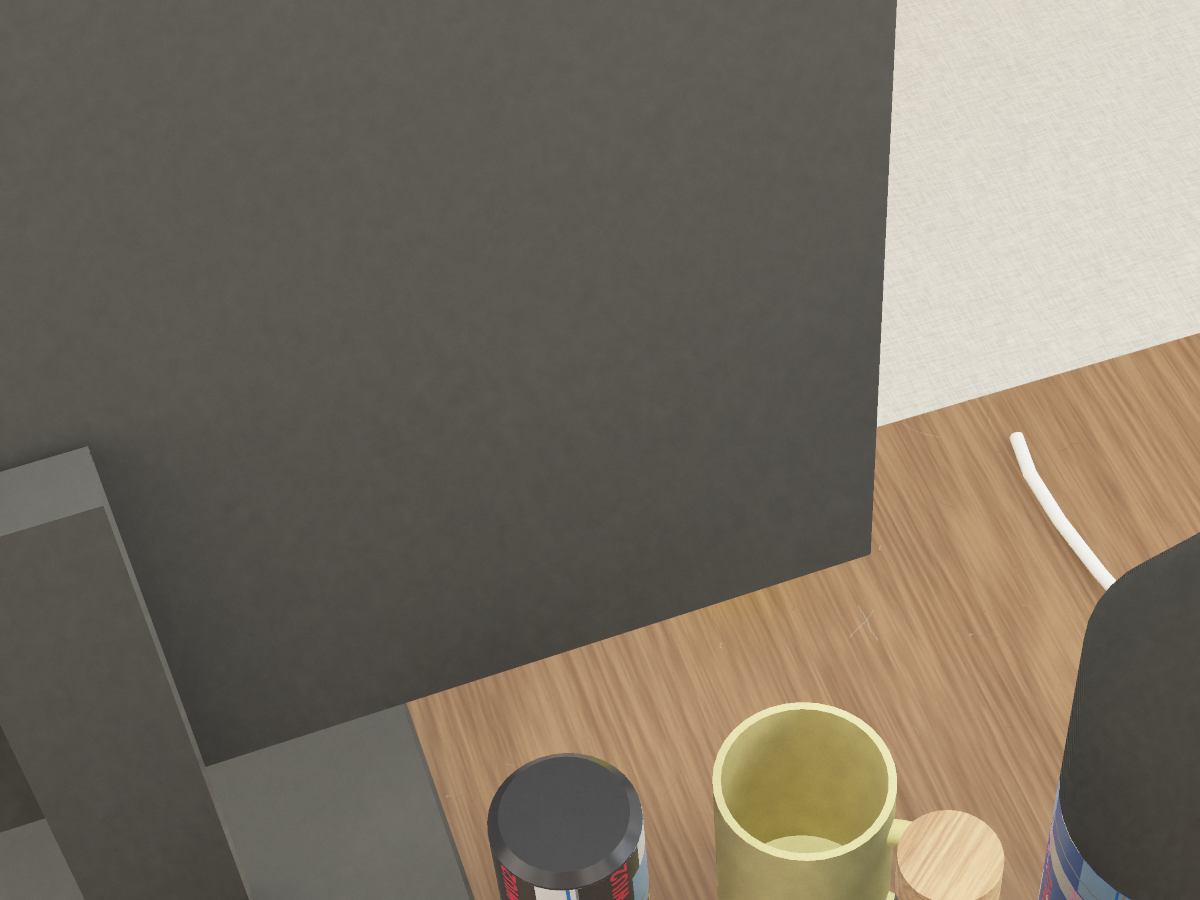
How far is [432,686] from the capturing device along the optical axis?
2.787 feet

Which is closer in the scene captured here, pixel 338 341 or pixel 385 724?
pixel 338 341

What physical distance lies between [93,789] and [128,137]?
264mm

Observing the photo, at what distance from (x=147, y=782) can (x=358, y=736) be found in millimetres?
165

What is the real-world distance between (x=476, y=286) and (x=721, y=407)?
0.12 m

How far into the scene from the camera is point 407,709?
37.48 inches

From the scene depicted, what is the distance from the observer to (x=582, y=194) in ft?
2.26

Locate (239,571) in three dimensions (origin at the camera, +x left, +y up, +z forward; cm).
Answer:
(12.1, -4.1, 76.4)

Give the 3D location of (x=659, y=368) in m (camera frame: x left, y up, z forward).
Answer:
(-0.020, 0.027, 0.760)

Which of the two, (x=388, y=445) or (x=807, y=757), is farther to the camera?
(x=807, y=757)

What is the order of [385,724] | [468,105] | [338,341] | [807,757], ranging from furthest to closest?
[385,724]
[807,757]
[338,341]
[468,105]

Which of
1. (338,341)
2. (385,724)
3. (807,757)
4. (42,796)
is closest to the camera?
(338,341)

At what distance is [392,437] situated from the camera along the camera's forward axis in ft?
2.43

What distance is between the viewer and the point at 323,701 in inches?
32.82

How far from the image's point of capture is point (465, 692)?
3.169 feet

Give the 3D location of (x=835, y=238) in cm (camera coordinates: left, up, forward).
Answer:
(-7.7, 6.9, 74.2)

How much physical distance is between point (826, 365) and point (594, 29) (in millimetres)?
188

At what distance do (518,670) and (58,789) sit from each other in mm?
248

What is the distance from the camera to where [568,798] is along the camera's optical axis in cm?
77.4

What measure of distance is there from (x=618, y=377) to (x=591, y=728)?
0.786 ft

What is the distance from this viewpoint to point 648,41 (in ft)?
2.15

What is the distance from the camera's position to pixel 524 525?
31.40 inches

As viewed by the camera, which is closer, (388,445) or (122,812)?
(388,445)
